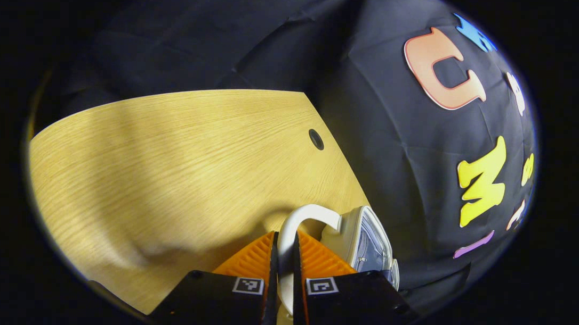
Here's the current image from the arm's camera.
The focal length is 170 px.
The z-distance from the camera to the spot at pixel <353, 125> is 0.444 m.
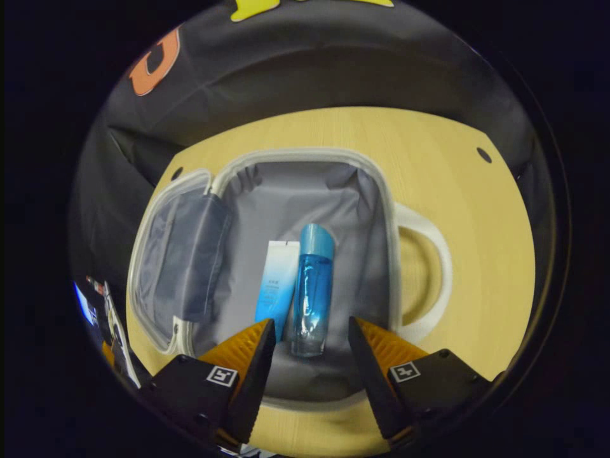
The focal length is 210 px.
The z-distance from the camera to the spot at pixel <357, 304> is 0.196 m.
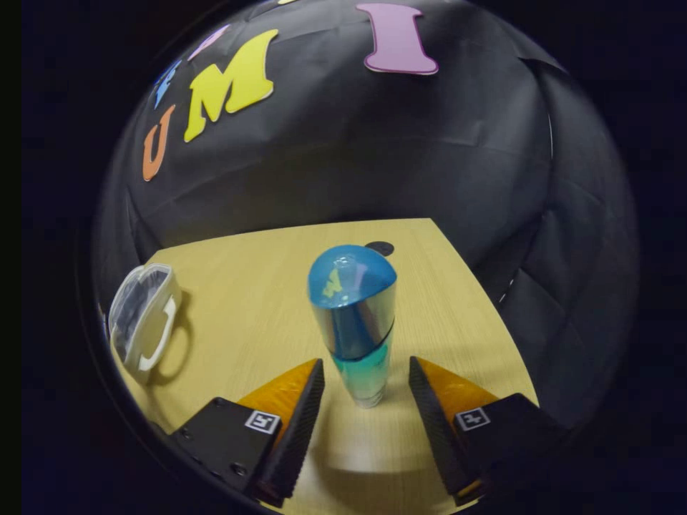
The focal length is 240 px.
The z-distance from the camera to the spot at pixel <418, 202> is 0.565 m.
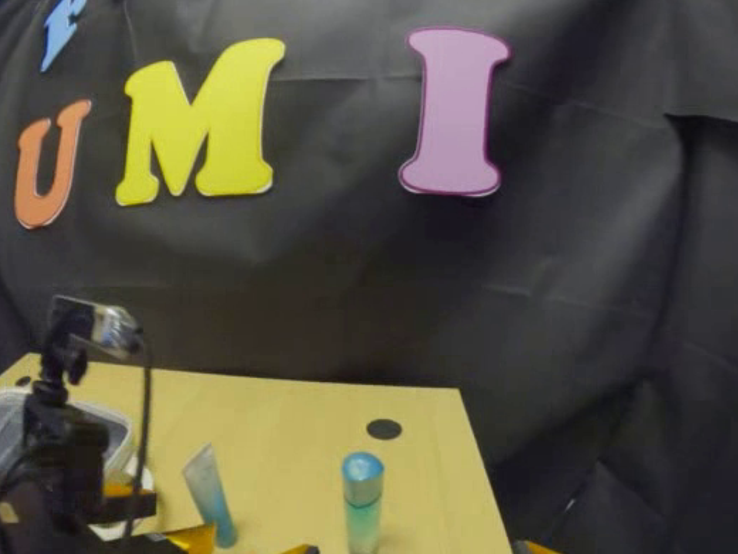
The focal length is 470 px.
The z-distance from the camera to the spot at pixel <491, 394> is 0.877 m.
